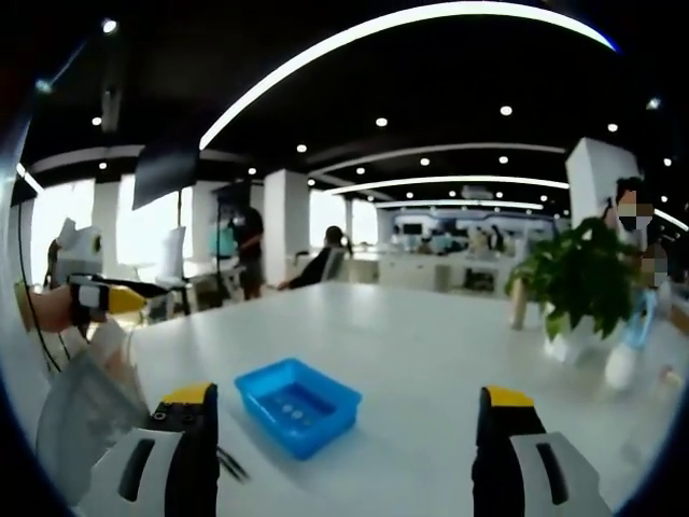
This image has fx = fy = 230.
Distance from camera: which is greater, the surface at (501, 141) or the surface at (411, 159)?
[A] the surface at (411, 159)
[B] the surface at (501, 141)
A
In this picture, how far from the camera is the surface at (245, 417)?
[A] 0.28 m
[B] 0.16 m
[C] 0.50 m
A
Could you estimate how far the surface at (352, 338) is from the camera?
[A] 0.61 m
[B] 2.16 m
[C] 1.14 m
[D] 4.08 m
A
